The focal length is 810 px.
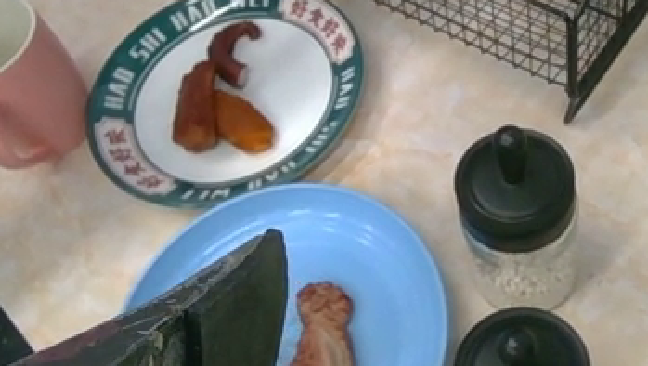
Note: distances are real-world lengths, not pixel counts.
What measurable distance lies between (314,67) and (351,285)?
0.178 m

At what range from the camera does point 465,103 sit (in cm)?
56.3

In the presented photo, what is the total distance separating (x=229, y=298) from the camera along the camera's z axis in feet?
0.394

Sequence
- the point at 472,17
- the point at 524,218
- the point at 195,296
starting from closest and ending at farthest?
the point at 195,296 < the point at 524,218 < the point at 472,17

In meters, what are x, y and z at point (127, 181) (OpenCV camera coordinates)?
(-0.127, -0.002, 0.573)

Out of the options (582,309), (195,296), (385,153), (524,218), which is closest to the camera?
(195,296)

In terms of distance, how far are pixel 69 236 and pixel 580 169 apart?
34.7 cm

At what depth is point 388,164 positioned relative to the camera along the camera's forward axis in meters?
0.553

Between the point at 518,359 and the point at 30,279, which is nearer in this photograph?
the point at 518,359

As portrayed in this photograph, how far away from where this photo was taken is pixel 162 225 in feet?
1.889

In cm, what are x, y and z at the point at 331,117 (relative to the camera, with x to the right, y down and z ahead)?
(0.7, -4.5, 56.8)

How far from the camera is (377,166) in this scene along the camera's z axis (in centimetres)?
55.5

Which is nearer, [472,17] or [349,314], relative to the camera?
[349,314]

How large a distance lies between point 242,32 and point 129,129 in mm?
109

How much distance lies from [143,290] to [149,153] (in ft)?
0.379

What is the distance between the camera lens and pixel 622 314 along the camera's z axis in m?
0.456

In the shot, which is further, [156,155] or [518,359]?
[156,155]

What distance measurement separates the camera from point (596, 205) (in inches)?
19.52

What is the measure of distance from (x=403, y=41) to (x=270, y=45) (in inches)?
4.00

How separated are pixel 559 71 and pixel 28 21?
0.360m

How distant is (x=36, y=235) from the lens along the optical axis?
1.963ft

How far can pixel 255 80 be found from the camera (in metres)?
0.614

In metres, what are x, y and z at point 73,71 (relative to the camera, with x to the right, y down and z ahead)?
(-0.169, -0.078, 0.599)
